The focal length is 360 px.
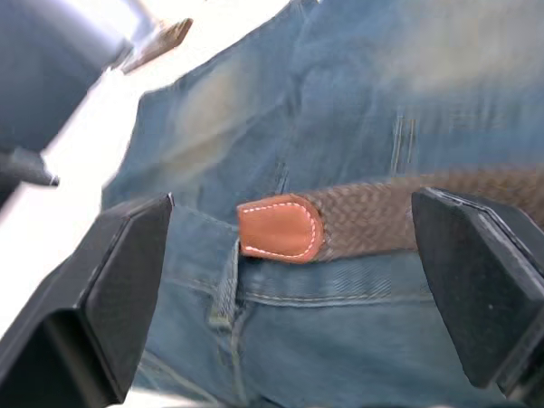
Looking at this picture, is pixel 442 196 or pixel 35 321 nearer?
pixel 35 321

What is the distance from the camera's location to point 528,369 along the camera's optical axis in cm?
6.0

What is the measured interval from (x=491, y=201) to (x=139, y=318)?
8.0 cm

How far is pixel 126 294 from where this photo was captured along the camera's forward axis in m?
0.070

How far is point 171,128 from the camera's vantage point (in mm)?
372

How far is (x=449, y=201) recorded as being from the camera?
8.0cm

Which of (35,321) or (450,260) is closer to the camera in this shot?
(35,321)

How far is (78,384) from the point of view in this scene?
61 millimetres

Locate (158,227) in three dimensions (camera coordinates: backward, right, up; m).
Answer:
(-0.090, -0.029, -0.006)

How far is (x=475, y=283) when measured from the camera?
0.225 ft

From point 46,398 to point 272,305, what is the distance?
0.328ft

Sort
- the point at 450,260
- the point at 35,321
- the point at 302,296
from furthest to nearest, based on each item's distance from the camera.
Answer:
the point at 302,296, the point at 450,260, the point at 35,321

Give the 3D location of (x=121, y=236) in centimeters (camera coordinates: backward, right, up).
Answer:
(-6.9, -2.9, -0.6)

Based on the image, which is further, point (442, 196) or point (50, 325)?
point (442, 196)

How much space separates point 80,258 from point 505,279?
7.6 cm

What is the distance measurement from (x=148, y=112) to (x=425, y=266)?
42.1 cm

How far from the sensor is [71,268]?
0.063 metres

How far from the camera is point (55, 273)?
65 millimetres

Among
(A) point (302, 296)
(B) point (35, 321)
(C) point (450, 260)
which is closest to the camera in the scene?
(B) point (35, 321)

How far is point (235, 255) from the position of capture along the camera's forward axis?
0.149 meters

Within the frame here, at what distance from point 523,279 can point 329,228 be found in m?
0.081

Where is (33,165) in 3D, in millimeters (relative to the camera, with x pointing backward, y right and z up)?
(-215, -146, 24)
